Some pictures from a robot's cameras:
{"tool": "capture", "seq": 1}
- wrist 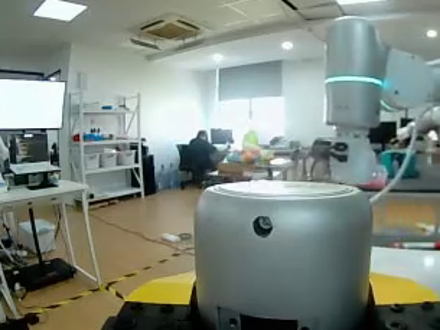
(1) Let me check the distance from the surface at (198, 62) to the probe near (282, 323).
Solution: 5.87 metres
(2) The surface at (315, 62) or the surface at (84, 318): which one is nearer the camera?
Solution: the surface at (84, 318)
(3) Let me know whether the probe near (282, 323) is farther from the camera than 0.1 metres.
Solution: no
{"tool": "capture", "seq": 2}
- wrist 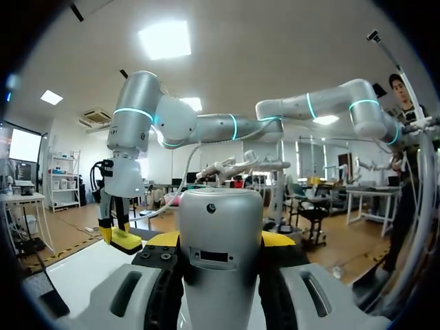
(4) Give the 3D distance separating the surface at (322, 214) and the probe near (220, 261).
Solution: 2.41 metres
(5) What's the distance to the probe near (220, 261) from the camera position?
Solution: 0.07 metres
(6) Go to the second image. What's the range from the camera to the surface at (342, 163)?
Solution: 4.17 metres
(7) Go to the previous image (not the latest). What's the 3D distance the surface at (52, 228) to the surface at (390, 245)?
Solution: 2.77 metres
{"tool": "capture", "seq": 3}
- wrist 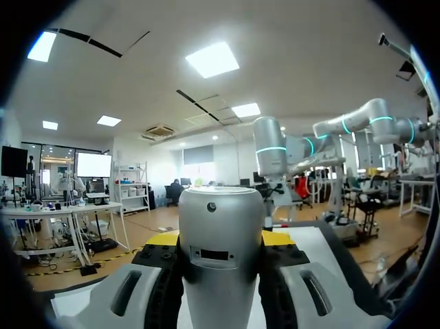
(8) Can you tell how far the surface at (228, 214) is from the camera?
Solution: 0.07 metres
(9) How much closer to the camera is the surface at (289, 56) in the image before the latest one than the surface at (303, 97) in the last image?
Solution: 1.11 metres
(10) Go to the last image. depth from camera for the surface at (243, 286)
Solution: 0.07 metres
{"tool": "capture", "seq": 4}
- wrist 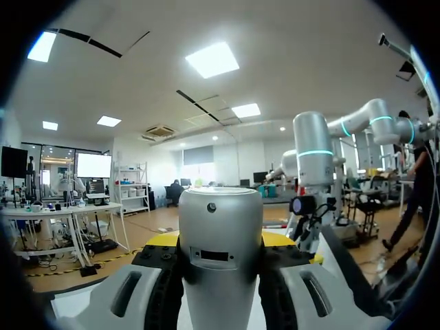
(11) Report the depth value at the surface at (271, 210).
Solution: 3.86 metres
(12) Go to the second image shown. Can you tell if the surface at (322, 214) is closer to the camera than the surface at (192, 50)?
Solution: no
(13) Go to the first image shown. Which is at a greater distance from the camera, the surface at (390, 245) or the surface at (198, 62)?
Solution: the surface at (198, 62)
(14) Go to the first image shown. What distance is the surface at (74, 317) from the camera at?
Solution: 1.57 metres
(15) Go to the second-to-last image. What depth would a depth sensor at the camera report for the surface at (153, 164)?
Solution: 5.11 metres
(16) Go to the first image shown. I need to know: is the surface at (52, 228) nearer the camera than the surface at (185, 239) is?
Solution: yes
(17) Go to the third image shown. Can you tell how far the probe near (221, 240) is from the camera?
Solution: 0.07 metres
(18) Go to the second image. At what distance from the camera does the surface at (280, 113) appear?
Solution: 0.48 metres
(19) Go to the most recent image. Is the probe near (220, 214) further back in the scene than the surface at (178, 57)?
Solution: no
